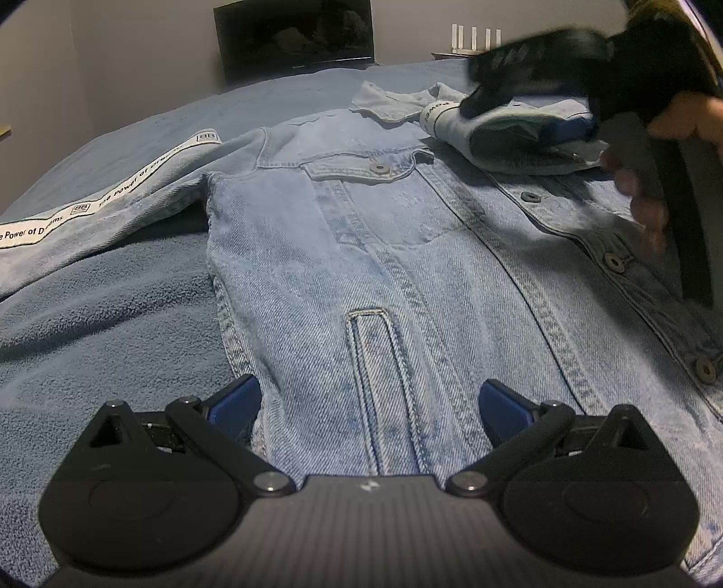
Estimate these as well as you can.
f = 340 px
- Report the depth value at the blue fleece-covered bed at x=112, y=325. Use metres.
- 0.163 m
- Estimate the real-world distance between the light-blue denim jacket at x=406, y=253 and the blue fleece-covered bed at x=112, y=325. Use metres.
- 0.185 m
- What is the depth value of the light-blue denim jacket at x=406, y=253 (metres)?
- 0.194 m
- Measure how far the surface at x=97, y=386 and the surface at x=273, y=169 are from each other. Use metres.
- 0.227 m
- The surface at x=265, y=115 — depth (metres)?
- 0.498 m
- depth of the surface at x=97, y=386
Use metres.
- 0.131 m
- Estimate depth: the surface at x=239, y=106. Use metres.
- 0.567 m
